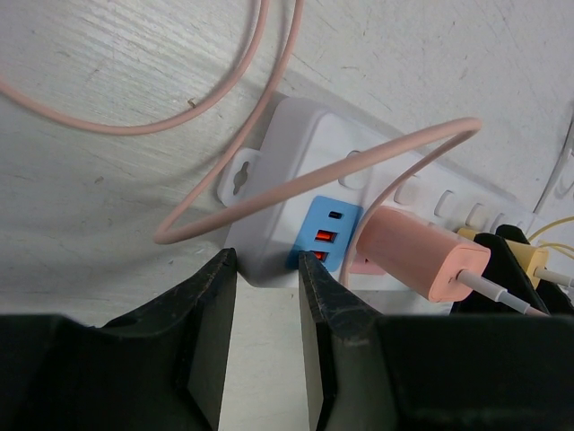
1. If you slide a sheet of paper up over the printed photo from its bottom edge, which of the yellow plug @ x=533, y=258 or the white power strip @ x=308, y=136 gets hidden first?
1) the white power strip
2) the yellow plug
2
2. Suppose you stand behind the camera facing the same way. Which shoulder, right or left, is the yellow plug @ x=533, y=258 farther from?
1) right
2) left
2
3. Turning the image 90 degrees counterclockwise, in which half would the yellow plug @ x=533, y=258 land, bottom or top?
1) bottom
2) top
2
